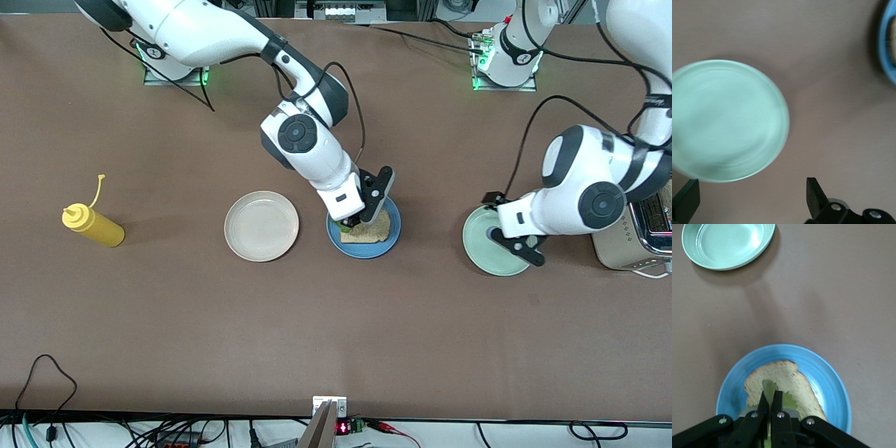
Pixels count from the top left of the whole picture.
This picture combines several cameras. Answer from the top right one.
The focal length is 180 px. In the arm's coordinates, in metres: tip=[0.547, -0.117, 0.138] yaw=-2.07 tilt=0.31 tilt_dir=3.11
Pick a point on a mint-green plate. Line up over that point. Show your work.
Mint-green plate: at (717, 119)
Spot straight below the gripper: (746, 122)
Gap right in the image ≈ -0.045 m
Gap up in the image ≈ 0.010 m
Image right, in the arm's axes = (cos(yaw), sin(yaw)) = (cos(-2.07), sin(-2.07)) = (-0.479, -0.878)
Image up, in the arm's axes = (-sin(yaw), cos(yaw)) = (0.878, -0.479)
Move = gap right × image right + gap up × image up = -0.045 × (-0.479, -0.878) + 0.010 × (0.878, -0.479) = (0.030, 0.035) m
Target = tip + move = (0.547, -0.117) + (0.030, 0.035) = (0.577, -0.082) m
Length of the move = √(0.030² + 0.035²) = 0.046 m
Lined up already (within 0.02 m)? 0.046 ≥ 0.02, so no
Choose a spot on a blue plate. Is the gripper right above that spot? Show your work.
Blue plate: at (888, 70)
Spot straight below the gripper: (746, 122)
Gap right in the image ≈ 0.230 m
Gap up in the image ≈ 0.077 m
Image right, in the arm's axes = (cos(yaw), sin(yaw)) = (cos(-2.07), sin(-2.07)) = (-0.479, -0.878)
Image up, in the arm's axes = (-sin(yaw), cos(yaw)) = (0.878, -0.479)
Move = gap right × image right + gap up × image up = 0.230 × (-0.479, -0.878) + 0.077 × (0.878, -0.479) = (-0.043, -0.239) m
Target = tip + move = (0.547, -0.117) + (-0.043, -0.239) = (0.504, -0.356) m
Length of the move = √((-0.043)² + (-0.239)²) = 0.243 m
Lined up (within 0.02 m)? 0.243 ≥ 0.02, so no
